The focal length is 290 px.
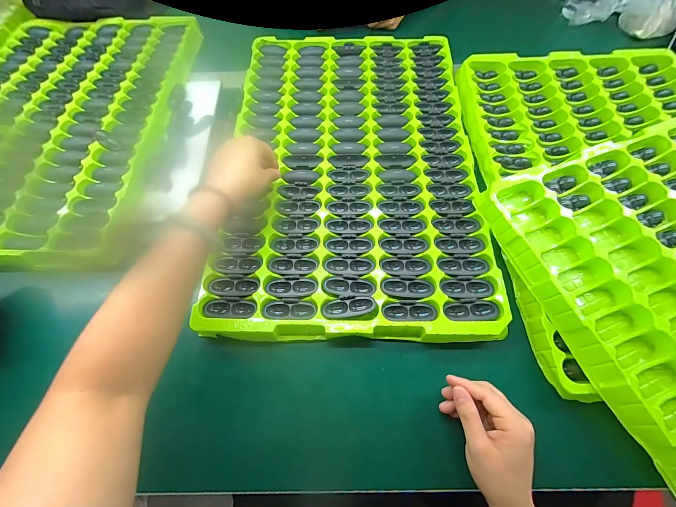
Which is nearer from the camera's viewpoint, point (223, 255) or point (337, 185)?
point (223, 255)

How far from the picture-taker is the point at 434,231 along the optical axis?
40.3 cm

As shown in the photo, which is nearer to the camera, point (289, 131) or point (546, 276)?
point (546, 276)

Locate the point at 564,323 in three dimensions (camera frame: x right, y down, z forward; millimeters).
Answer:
(258, 80, 332)

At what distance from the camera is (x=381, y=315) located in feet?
1.169

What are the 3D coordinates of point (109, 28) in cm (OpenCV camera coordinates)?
(-49.6, -48.9, 63.1)

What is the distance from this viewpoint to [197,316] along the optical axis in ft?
1.153

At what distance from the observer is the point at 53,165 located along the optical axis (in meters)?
0.456

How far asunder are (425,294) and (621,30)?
751mm

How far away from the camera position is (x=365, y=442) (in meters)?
0.333

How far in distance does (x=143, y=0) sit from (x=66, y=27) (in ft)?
0.574

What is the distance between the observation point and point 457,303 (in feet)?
1.209

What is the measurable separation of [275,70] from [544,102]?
0.502 metres

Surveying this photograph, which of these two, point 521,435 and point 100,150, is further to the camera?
point 100,150

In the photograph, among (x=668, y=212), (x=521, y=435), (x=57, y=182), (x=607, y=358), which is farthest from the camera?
(x=57, y=182)

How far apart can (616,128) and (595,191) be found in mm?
181

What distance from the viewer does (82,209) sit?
1.434 feet

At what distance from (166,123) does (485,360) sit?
61.4 centimetres

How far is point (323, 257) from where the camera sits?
39.2 centimetres

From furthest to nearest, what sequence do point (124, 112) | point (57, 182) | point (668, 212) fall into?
point (124, 112) → point (57, 182) → point (668, 212)

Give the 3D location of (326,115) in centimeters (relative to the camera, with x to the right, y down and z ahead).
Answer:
(-2.0, -24.5, 51.4)

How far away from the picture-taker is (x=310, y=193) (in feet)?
1.483

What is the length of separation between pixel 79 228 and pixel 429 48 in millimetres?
694
